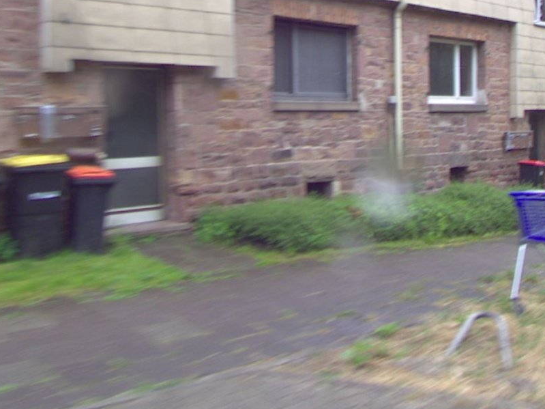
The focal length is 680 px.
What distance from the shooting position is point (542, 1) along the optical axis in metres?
14.1

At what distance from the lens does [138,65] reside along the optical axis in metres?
8.49

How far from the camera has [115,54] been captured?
7.84 meters

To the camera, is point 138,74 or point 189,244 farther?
point 138,74

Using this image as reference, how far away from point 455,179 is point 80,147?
25.3ft

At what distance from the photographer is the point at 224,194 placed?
917 centimetres

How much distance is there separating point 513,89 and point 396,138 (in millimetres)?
3708

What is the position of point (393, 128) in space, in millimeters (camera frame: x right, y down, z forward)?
(2033, -1231, 11252)

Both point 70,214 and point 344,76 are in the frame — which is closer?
point 70,214

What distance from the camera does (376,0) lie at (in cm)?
1078

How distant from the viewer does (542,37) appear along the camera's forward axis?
13818 mm

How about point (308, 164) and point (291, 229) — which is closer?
point (291, 229)

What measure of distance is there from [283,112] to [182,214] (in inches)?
84.4

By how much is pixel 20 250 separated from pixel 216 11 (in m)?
3.77

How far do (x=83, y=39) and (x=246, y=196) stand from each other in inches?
120

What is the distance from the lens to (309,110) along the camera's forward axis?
1006 cm

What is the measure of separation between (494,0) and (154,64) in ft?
24.0

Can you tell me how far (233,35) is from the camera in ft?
29.5

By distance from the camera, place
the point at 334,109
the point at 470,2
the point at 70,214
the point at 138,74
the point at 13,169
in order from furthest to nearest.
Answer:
the point at 470,2 → the point at 334,109 → the point at 138,74 → the point at 70,214 → the point at 13,169

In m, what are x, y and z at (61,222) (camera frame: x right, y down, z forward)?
(-2.38, 0.19, 7.80)

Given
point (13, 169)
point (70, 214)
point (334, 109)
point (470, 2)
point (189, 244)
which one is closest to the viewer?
point (13, 169)

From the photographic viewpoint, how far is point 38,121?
7388mm

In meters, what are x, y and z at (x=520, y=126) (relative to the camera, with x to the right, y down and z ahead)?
(5.15, -1.55, 13.81)
